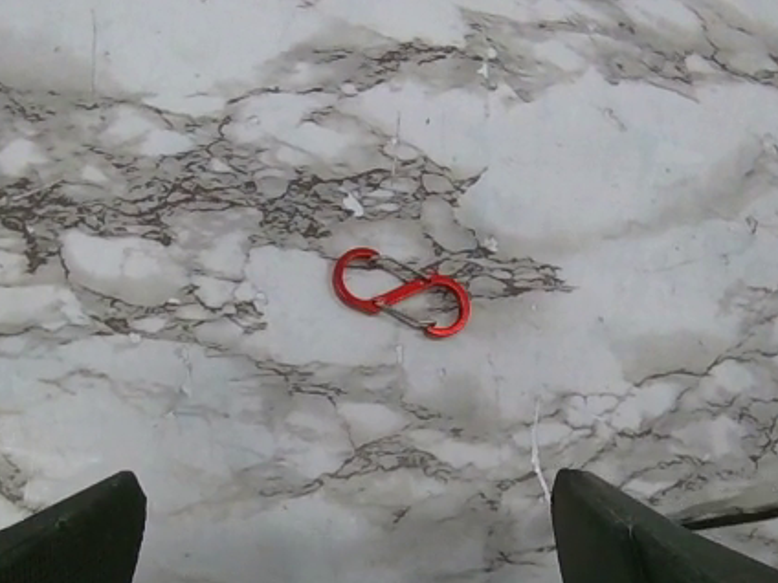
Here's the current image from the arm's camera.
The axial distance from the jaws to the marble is 5.1 inches.
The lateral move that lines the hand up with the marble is 3.5 inches left.
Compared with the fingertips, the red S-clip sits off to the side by 0.9 inches right.
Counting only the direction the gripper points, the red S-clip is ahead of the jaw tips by 4.5 inches.
